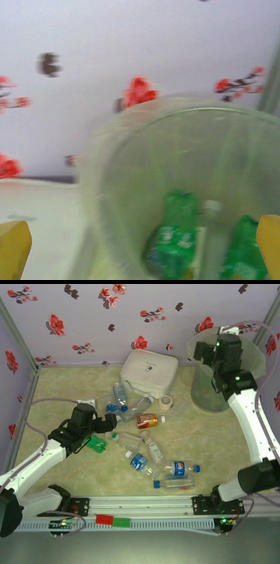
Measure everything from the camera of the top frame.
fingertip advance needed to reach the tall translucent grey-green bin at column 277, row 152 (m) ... 0.199
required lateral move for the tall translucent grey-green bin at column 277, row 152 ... right
